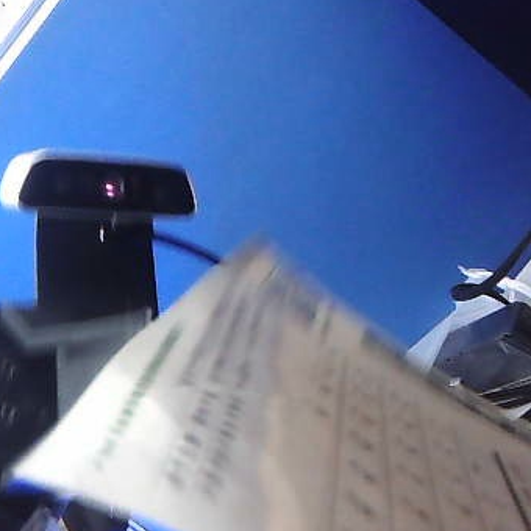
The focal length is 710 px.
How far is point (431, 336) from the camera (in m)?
0.58
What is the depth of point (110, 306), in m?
0.28
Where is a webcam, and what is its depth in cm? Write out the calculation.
Location: (60, 185)
Opposite edges: (95, 217), (99, 156)
Span in pixels = sqrt((99 - 95)**2 + (217 - 156)**2) = 61 px
True span ~ 2.4 cm
Distance from the camera = focal length * true span / span in pixels = 710 * 2.4 / 61 = 27.9 cm
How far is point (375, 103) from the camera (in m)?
0.58
